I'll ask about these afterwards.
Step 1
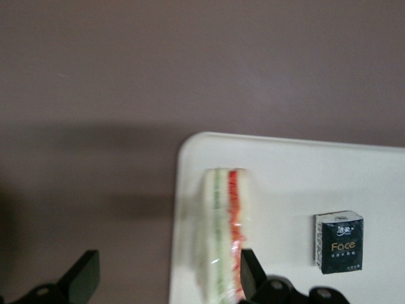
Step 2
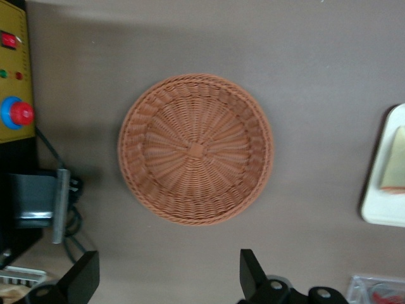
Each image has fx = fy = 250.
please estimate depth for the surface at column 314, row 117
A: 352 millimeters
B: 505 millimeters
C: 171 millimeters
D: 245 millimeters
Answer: B
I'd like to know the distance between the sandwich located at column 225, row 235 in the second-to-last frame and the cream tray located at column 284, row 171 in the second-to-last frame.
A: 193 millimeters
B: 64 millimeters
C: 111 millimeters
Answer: C
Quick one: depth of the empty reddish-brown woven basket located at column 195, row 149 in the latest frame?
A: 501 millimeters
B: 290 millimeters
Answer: A
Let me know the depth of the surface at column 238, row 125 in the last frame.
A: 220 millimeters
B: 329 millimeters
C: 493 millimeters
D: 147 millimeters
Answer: C
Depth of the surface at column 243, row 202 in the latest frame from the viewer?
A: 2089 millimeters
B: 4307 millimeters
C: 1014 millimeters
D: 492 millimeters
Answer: D
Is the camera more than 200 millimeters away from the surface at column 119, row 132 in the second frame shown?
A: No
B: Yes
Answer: B
